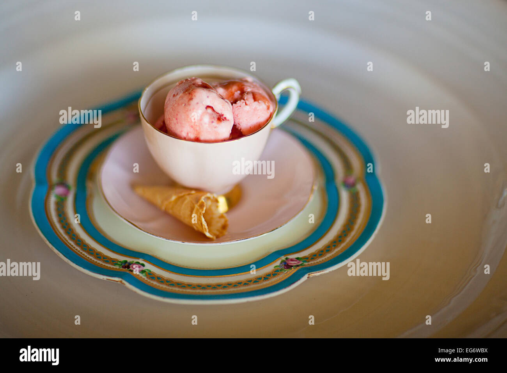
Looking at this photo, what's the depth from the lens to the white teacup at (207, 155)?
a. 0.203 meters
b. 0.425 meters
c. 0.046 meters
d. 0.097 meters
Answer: b
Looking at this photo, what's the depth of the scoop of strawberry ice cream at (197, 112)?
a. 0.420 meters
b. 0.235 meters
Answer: a
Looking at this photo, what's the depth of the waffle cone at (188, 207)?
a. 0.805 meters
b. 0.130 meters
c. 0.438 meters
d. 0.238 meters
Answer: c
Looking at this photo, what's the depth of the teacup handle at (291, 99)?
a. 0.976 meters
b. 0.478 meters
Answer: b
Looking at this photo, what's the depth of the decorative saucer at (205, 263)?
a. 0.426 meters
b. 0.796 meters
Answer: a
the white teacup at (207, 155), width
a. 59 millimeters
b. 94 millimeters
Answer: b
